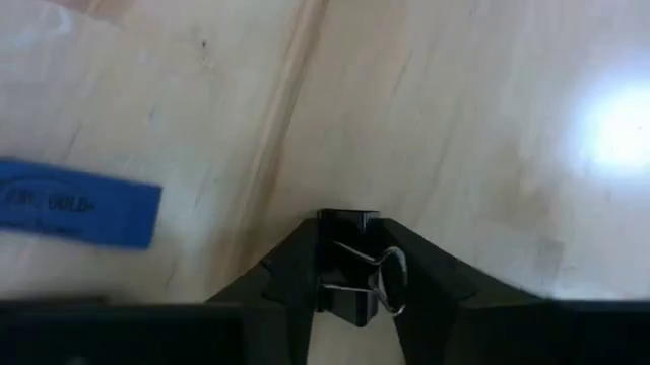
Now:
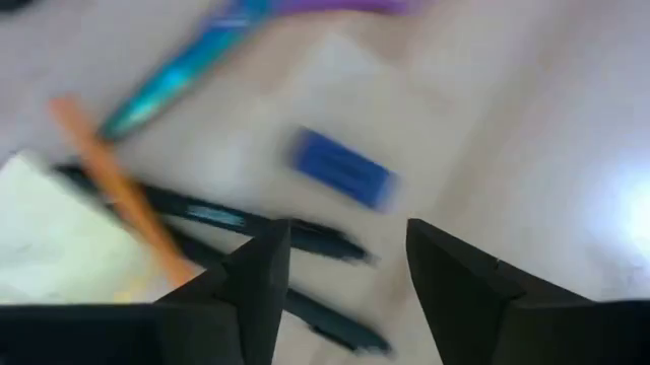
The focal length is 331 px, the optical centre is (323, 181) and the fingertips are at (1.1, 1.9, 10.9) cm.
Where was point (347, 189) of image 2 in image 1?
[56, 230]
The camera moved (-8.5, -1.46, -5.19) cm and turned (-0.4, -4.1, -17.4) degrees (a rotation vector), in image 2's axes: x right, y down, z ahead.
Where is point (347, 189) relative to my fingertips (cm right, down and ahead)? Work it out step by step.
Match in image 1: (56, 230)
Lens distortion: small
With the camera's turn undone = (56, 230) rotated by (0.4, 4.1, 17.4) degrees = (91, 151)
Parallax in x = 91 - 347 = -256 px
Pixels from centre = 91 - 323 = -232 px
Depth = (focal length * move right - pixels from centre * move ahead) / parallax = (331 * (-8.5) - (-232) * (-5.19)) / (-256) = (-2813.5 - 1204.08) / (-256) = -4017.58 / (-256) = 15.7 cm
Right of the camera = (x - centre x) * depth / focal length = (347 - 323) * 15.7 / 331 = 1.1 cm
Down from the camera = (y - centre y) * depth / focal length = (189 - 181) * 15.7 / 331 = 0.4 cm
From the fingertips = (right, down, depth) - fingertips = (1.1, 0.4, 15.7) - (1.1, 1.9, 10.9) = (0.0, -1.5, 4.8) cm
Between the fingers? no
